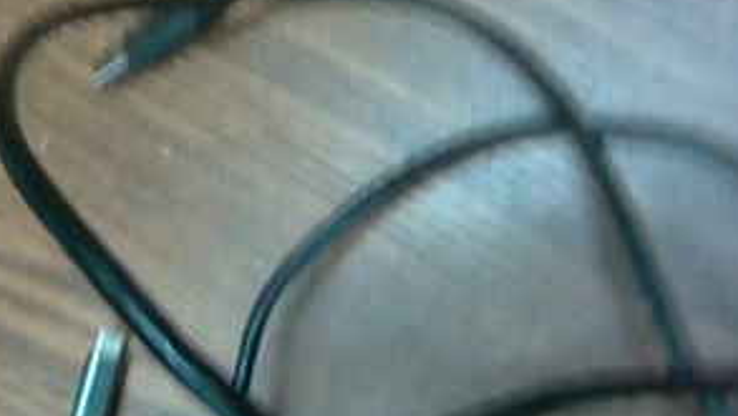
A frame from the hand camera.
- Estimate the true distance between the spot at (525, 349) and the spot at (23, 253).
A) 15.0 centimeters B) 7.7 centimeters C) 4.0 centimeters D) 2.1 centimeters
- A
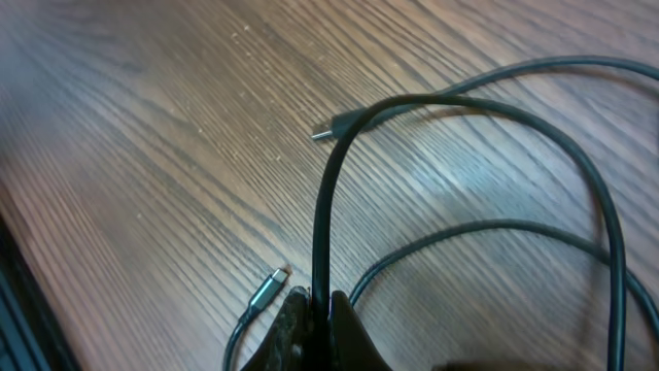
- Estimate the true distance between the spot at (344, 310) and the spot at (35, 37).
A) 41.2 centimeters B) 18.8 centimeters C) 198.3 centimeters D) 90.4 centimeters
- A
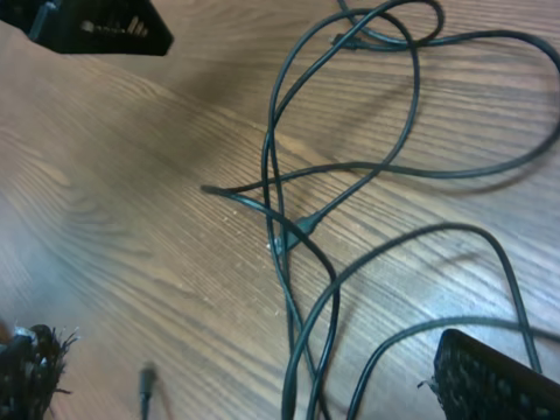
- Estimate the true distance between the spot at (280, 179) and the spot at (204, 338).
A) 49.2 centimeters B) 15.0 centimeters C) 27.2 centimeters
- B
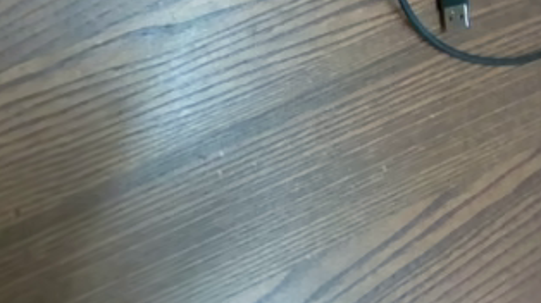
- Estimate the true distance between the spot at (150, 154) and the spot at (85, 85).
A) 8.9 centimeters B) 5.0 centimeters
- B
